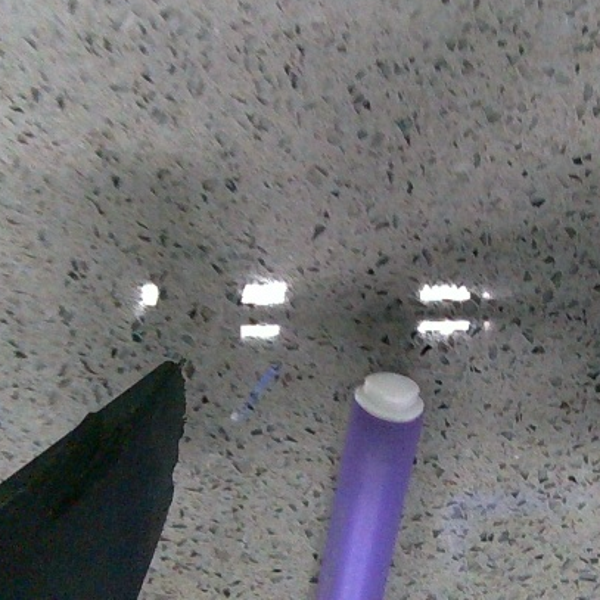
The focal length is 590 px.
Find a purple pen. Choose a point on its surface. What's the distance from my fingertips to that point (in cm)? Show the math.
Where the fingertips would meet: pixel (418, 379), depth ≈ 10.2 cm
Purple pen: pixel (385, 426), depth ≈ 11.8 cm
Forward = object depth − fingertip depth = 11.8 − 10.2 = 1.6 cm
Right of the fingertips ≈ -0.5 cm
Down from the fingertips ≈ 1.3 cm
Total distance = √(forward² + right² + down²) = √(1.6² + (-0.5)² + 1.3²) = 2.1 cm
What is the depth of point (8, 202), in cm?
11.8
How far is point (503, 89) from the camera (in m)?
0.119
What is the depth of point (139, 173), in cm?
11.8
